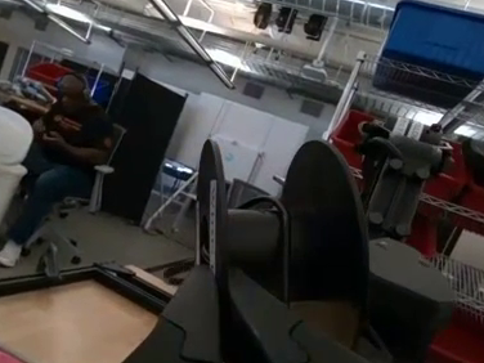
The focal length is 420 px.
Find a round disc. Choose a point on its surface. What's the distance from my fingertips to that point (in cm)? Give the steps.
Where the fingertips would meet: pixel (225, 287), depth ≈ 11.0 cm
Round disc: pixel (319, 192), depth ≈ 14.1 cm
Forward = object depth − fingertip depth = 14.1 − 11.0 = 3.1 cm
Right of the fingertips ≈ 3.5 cm
Down from the fingertips ≈ -2.7 cm
Straight-line distance = √(forward² + right² + down²) = √(3.1² + 3.5² + (-2.7)²) = 5.4 cm
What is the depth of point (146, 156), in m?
4.101
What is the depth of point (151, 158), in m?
4.139
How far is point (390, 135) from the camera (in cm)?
43.3
